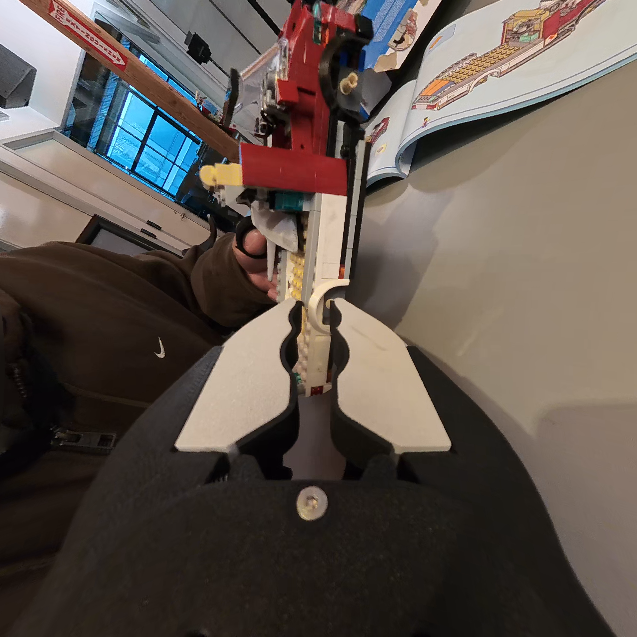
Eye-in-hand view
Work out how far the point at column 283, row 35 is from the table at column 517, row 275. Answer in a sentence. Going straight from the point at column 283, row 35 to the table at column 517, row 275 covers 16.3 cm.
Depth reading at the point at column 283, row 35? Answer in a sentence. The point at column 283, row 35 sits 11.7 cm from the camera.
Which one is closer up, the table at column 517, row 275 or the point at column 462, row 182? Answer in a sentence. Of the table at column 517, row 275 and the point at column 462, row 182, the shallower in depth is the table at column 517, row 275.
